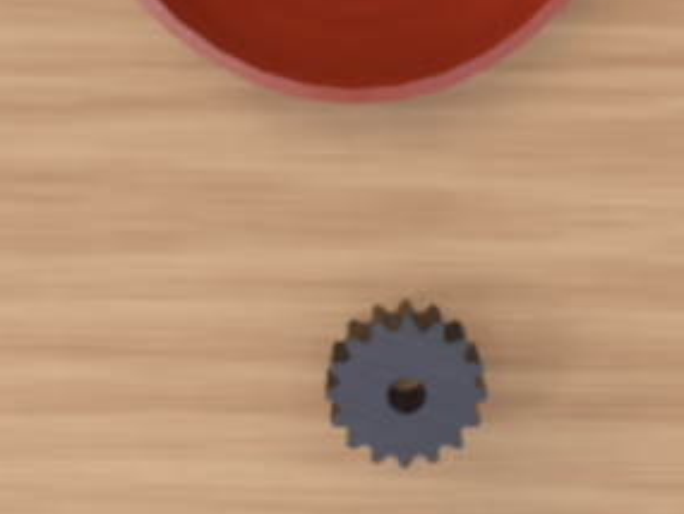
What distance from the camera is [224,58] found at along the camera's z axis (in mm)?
195

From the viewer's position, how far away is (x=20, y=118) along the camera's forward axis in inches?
9.52

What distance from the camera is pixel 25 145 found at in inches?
9.59

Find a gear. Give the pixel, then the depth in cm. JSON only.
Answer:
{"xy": [404, 409], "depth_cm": 24.4}

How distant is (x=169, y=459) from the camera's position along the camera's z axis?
10.42 inches

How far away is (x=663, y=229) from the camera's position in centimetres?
24.4
